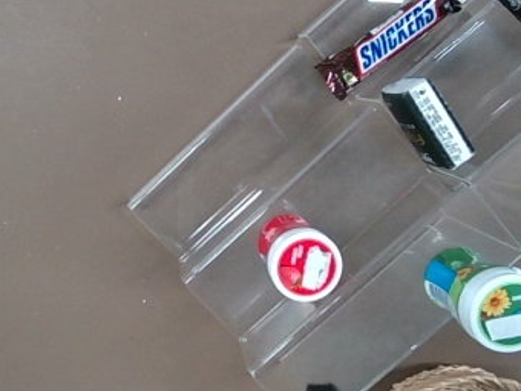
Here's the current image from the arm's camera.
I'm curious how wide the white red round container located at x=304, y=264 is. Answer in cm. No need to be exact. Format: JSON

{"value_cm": 5}

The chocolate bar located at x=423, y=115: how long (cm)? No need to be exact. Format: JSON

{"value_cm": 8}

